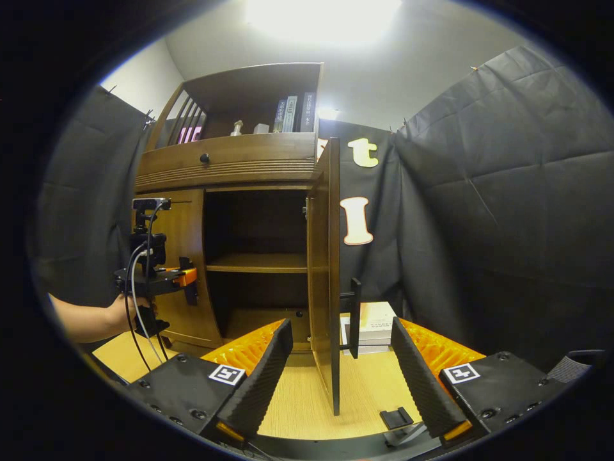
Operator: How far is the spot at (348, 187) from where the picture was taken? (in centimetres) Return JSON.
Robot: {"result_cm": 120.0}
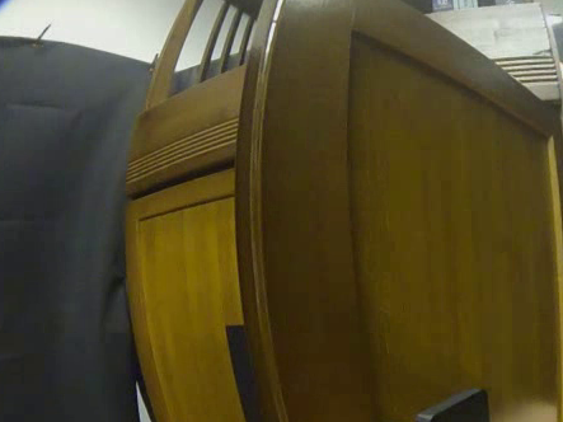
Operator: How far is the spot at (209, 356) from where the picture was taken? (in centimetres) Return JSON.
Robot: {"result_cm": 45.5}
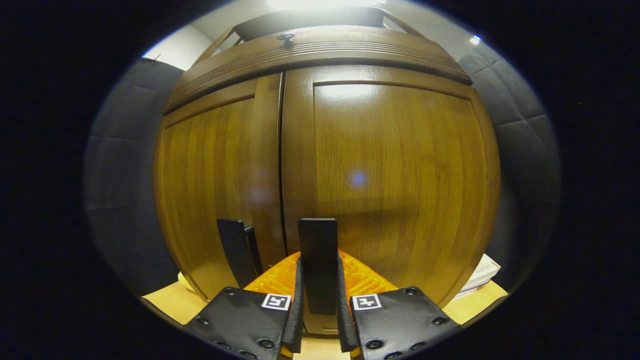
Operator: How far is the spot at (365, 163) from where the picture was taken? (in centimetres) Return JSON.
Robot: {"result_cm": 13.8}
